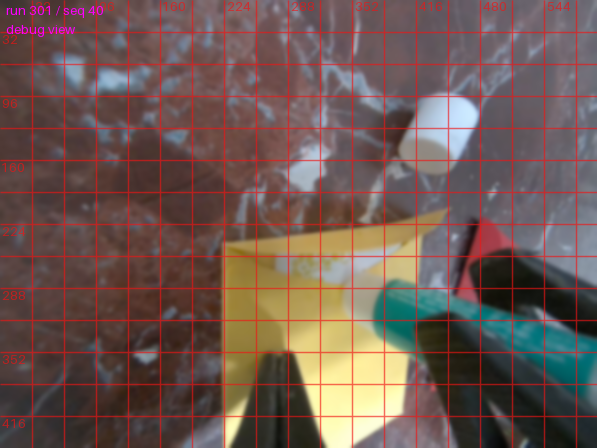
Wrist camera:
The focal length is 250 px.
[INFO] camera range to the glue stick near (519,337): 6 centimetres.
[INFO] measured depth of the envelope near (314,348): 11 centimetres.
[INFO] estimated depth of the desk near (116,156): 6 centimetres.
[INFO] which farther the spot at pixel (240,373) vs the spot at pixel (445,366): The spot at pixel (240,373).
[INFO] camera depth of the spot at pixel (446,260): 16 centimetres.
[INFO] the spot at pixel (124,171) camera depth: 6 centimetres.
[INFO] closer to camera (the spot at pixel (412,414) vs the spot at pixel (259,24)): The spot at pixel (259,24).
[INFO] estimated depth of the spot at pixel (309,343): 11 centimetres.
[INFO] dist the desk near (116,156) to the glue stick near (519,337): 11 centimetres.
